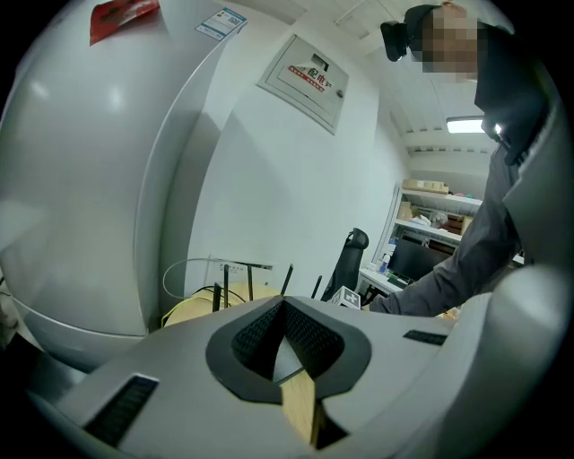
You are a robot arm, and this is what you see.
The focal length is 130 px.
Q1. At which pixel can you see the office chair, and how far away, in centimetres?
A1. <350, 256>, 112.5 cm

